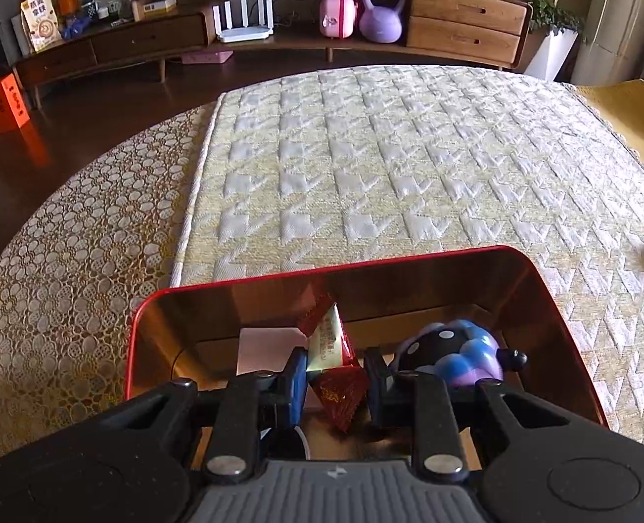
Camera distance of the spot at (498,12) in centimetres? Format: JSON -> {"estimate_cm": 113.2}
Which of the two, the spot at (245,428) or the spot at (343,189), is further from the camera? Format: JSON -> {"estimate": "spot at (343,189)"}
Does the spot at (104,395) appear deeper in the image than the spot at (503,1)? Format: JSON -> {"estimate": false}
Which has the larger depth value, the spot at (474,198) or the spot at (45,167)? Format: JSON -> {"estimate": "spot at (45,167)"}
